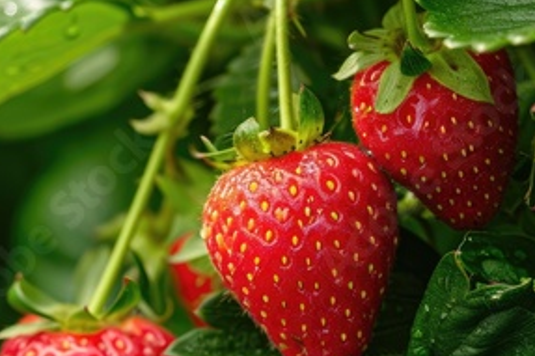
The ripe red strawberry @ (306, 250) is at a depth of 36.2cm.
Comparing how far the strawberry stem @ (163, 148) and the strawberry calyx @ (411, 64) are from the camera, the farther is the strawberry stem.
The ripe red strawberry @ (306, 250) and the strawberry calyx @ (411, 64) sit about 3.6cm from each other.
